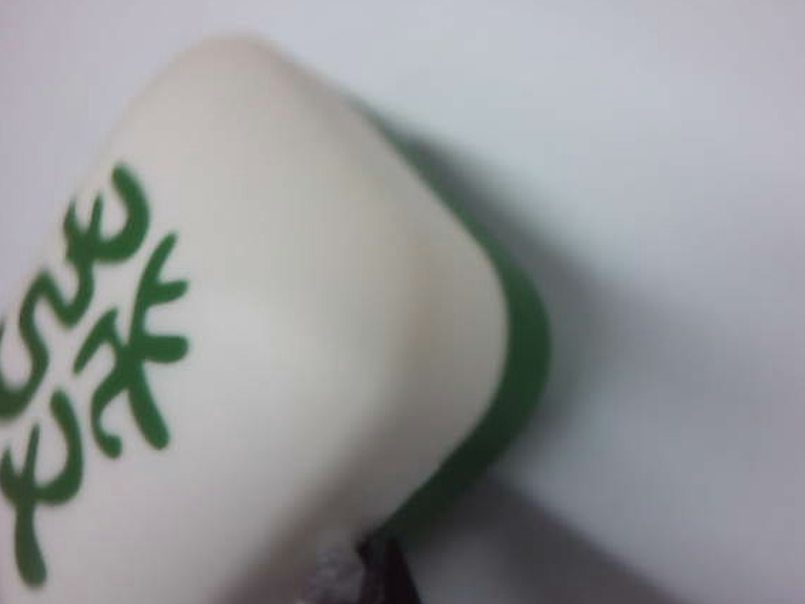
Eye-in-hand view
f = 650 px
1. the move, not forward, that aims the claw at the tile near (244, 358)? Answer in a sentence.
The end effector points straight at the tile near (244, 358) after shifting 0.7 inches left and 1.1 inches up.
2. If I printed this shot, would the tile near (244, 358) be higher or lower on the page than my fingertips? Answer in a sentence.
In the shot, the tile near (244, 358) appears higher than the fingertips.
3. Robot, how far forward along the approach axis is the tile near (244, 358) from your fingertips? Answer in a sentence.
The remaining forward travel before the fingers are even with the tile near (244, 358) is 0.3 inches.
